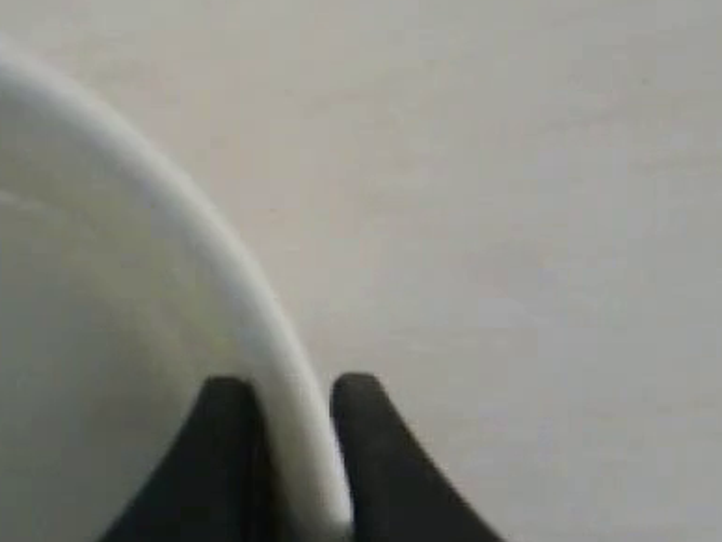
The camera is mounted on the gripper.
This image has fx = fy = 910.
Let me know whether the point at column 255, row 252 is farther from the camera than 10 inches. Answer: no
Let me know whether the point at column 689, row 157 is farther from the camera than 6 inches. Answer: no
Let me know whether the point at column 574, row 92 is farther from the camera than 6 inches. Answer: no
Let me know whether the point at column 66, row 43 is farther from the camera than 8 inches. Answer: no
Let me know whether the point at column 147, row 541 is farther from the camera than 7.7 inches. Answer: no
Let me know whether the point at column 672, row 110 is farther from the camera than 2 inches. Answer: yes
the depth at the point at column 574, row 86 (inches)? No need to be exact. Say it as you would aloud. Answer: five inches
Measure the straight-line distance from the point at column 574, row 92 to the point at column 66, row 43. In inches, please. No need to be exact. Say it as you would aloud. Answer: three inches
